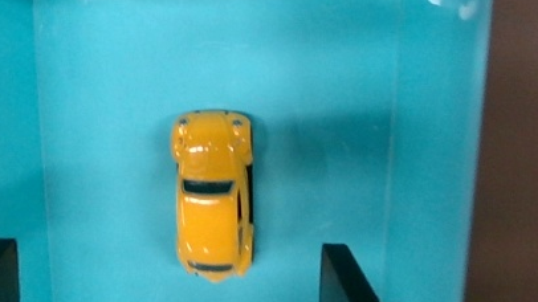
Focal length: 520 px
[INFO] depth of the car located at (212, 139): 29.5 cm
[INFO] lateral gap from the fingertips to the car: 1.6 cm to the right
[INFO] Up/down (gripper camera) from the tool axis to the car: Up
